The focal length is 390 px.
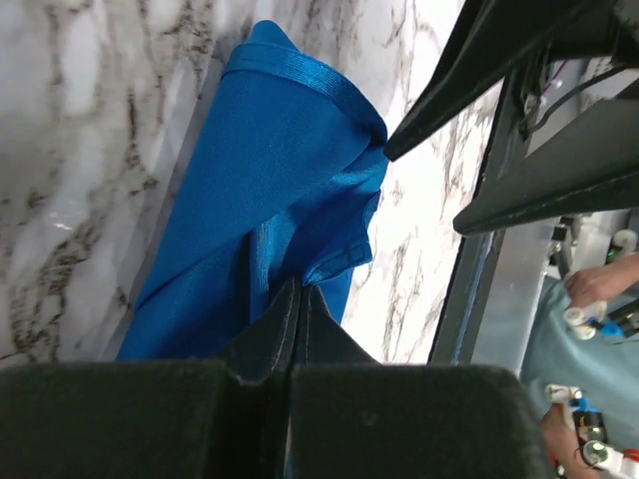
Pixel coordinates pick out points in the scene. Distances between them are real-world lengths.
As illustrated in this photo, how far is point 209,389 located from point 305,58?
10.9 cm

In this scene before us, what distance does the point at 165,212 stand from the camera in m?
0.12

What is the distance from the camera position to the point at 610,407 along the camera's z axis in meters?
0.82

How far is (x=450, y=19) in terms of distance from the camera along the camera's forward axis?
0.827ft

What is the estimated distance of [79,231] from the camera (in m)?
0.10

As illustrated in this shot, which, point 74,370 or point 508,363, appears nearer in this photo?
point 74,370

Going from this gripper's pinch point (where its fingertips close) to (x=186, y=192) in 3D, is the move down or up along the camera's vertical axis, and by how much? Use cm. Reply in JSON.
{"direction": "up", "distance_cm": 3.4}

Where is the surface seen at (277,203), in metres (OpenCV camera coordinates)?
(-0.014, -0.013, 0.123)

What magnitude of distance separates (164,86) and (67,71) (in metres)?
0.03

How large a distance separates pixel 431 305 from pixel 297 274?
8.43 inches

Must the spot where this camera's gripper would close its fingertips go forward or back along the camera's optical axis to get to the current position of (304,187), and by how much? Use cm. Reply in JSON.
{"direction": "back", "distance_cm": 2.2}

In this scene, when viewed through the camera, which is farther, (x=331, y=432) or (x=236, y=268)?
(x=236, y=268)

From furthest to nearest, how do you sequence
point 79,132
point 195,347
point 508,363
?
1. point 508,363
2. point 195,347
3. point 79,132

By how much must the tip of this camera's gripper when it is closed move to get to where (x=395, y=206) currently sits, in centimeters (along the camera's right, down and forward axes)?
(5.2, -4.2, 9.1)

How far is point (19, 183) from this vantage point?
3.53 inches

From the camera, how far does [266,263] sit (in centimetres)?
13.2

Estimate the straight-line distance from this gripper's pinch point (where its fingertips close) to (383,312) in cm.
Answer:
11.9

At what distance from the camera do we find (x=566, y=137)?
0.12 metres

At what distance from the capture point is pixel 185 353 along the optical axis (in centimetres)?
12.2

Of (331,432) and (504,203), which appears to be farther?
(504,203)

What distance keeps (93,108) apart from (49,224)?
3.1 cm

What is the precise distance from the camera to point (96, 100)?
3.89 inches

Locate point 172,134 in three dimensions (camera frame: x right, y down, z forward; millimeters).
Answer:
(-45, -33, 117)

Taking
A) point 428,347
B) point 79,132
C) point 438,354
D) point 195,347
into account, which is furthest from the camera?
point 438,354

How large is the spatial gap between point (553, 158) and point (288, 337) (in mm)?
99

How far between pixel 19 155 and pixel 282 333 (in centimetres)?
7.3

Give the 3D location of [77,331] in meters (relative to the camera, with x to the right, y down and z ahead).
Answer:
(-0.067, 0.024, 0.106)
